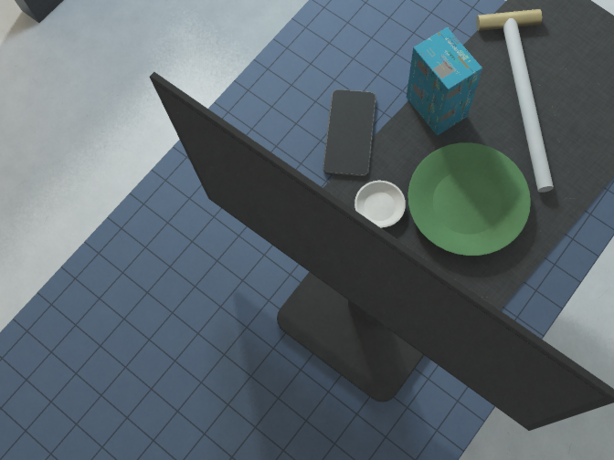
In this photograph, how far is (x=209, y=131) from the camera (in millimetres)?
808

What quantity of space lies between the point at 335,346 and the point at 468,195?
32.9 centimetres

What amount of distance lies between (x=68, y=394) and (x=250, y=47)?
1.235m

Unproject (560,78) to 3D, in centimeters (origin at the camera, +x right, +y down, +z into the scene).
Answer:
(43.9, -26.3, 126.2)

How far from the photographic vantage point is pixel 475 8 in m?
1.321

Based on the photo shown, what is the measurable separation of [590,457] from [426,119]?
0.939 metres

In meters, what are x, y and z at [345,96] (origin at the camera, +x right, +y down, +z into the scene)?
(0.067, -0.230, 1.263)

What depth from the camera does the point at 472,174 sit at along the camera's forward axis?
1.207 metres

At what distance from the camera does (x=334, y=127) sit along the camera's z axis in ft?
4.084

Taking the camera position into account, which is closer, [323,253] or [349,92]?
[323,253]

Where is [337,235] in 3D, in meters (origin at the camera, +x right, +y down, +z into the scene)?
(0.034, 0.005, 0.808)

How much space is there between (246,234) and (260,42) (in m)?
1.031

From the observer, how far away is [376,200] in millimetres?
1201

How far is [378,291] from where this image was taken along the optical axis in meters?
0.893

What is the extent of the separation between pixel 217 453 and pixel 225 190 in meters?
0.394

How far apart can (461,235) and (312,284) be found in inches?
9.94

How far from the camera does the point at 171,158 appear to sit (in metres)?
1.254

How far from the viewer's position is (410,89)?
4.026ft

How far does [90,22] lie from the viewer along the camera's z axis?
84.01 inches
